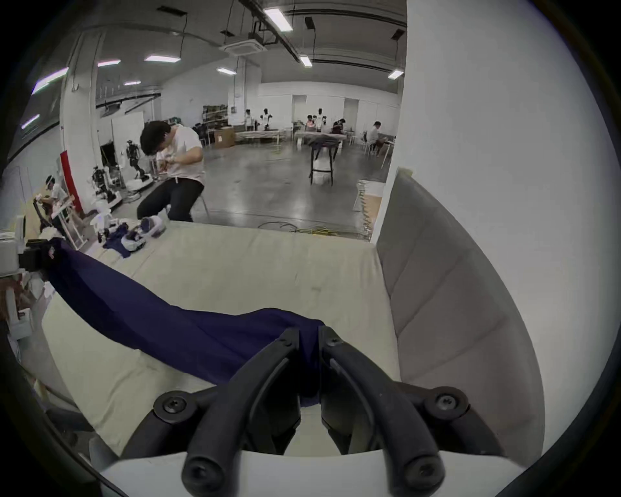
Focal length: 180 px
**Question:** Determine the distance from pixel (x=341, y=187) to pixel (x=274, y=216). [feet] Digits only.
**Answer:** 4.6

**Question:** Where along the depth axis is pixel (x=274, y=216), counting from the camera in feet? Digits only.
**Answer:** 6.7

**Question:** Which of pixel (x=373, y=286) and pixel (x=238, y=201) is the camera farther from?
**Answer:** pixel (x=238, y=201)

